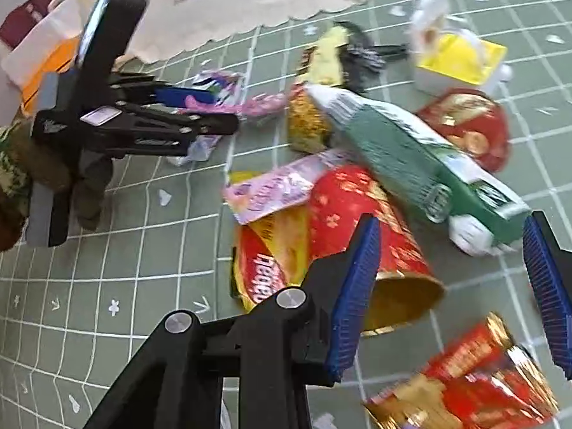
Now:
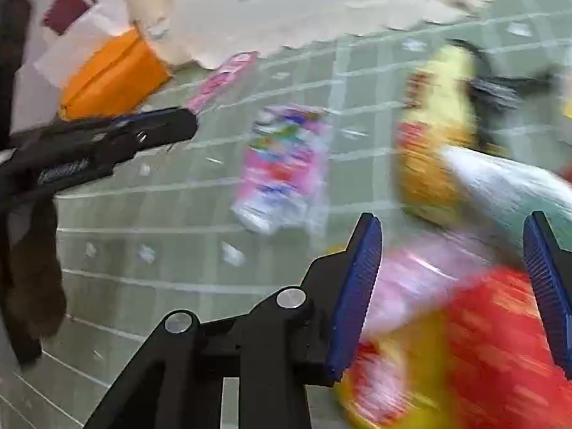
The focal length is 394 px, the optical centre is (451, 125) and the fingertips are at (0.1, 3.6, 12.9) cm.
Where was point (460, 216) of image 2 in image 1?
[327, 139]
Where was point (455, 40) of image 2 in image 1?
[340, 22]
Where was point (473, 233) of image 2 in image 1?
[335, 150]
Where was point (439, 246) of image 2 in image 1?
[313, 162]
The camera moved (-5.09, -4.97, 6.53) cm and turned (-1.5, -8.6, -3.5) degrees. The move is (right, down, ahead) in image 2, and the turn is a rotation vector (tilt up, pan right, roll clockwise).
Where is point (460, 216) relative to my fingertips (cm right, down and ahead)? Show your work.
Match in image 1: (327, 139)
Lens distortion: small
Corrected for the turn = (327, 139) rotated by (1.5, 8.6, 3.5) degrees = (389, 123)
Disparity in y = 123 - 216 = -93 px
Pixels from centre = 123 - 125 = -2 px
Depth = (focal length · move down - pixels from centre · move ahead) / disparity = (394 · (-4.97) - (-2) · 6.53) / (-93) = (-1958.18 - (-13.06)) / (-93) = -1945.12 / (-93) = 20.9 cm
Right of the camera = (x - centre x) · depth / focal length = (460 - 451) · 20.9 / 394 = 0.5 cm
Down from the camera = (y - centre y) · depth / focal length = (216 - 125) · 20.9 / 394 = 4.8 cm
Offset = (right, down, depth) - fingertips = (0.5, 4.8, 20.9) - (0.1, 3.6, 12.9) = (0.4, 1.2, 8.0) cm
Would the fingertips close on that exact spot? no
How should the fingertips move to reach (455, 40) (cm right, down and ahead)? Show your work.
Match in image 1: (340, 22)
Lens distortion: too large to triangulate
Depth ≈ 32.9 cm
Right of the camera ≈ 0.3 cm
Down from the camera ≈ -7.3 cm
Offset = (right, down, depth) - fingertips = (0.3, -7.3, 32.9) - (0.1, 3.6, 12.9) = (0.2, -10.9, 20.0) cm
Would the fingertips close on that exact spot? no
